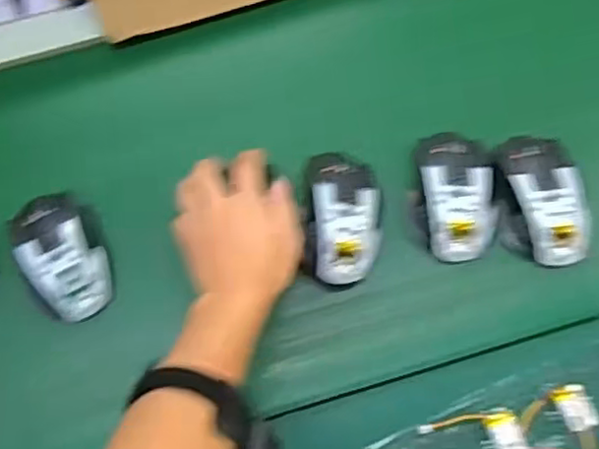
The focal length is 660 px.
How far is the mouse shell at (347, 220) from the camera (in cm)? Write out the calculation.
Endpoints: (340, 153), (343, 288)
Real size: about 11.5 cm
Size in the image = sqrt((343 - 340)^2 + (288 - 153)^2) = 135 px
Distance from the camera = focal length * real size / size in the image = 660 * 11.5 / 135 = 56.2 cm
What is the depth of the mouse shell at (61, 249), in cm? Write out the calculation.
Endpoints: (34, 197), (94, 317)
Real size: about 11.8 cm
Size in the image = sqrt((94 - 34)^2 + (317 - 197)^2) = 134 px
Distance from the camera = focal length * real size / size in the image = 660 * 11.8 / 134 = 58.1 cm
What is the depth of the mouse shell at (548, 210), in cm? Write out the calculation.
Endpoints: (536, 137), (552, 268)
Real size: about 11.5 cm
Size in the image = sqrt((552 - 536)^2 + (268 - 137)^2) = 132 px
Distance from the camera = focal length * real size / size in the image = 660 * 11.5 / 132 = 57.5 cm
